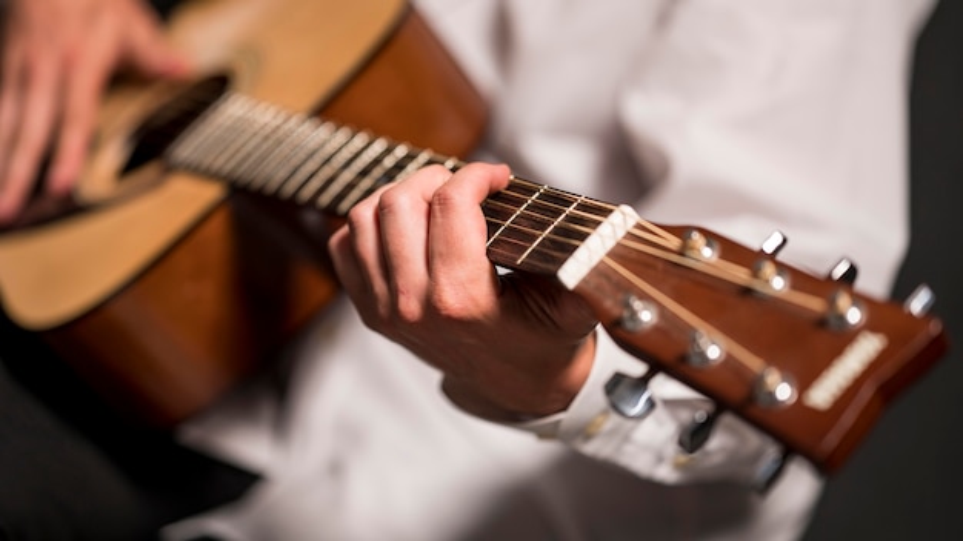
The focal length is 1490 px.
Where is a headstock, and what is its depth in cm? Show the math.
Position in the image: (757, 338)
Edges: (579, 283), (908, 385)
Size in the image = sqrt((908 - 579)**2 + (385 - 283)**2) = 344 px
Physical size ~ 14.1 cm
Depth = focal length * physical size / size in the image = 1490 * 14.1 / 344 = 61.1 cm
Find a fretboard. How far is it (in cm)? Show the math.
Position in the image: (368, 166)
Edges: (186, 129), (589, 234)
Size in the image = sqrt((589 - 186)**2 + (234 - 129)**2) = 416 px
Physical size ~ 23.8 cm
Depth = focal length * physical size / size in the image = 1490 * 23.8 / 416 = 85.2 cm
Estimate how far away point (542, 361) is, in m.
0.72
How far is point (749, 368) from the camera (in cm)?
60.9
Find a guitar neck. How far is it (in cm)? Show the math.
Position in the image: (616, 271)
Edges: (166, 111), (911, 381)
Size in the image = sqrt((911 - 166)**2 + (381 - 111)**2) = 792 px
Physical size ~ 33.5 cm
Depth = focal length * physical size / size in the image = 1490 * 33.5 / 792 = 63.0 cm
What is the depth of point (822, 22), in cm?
92.2
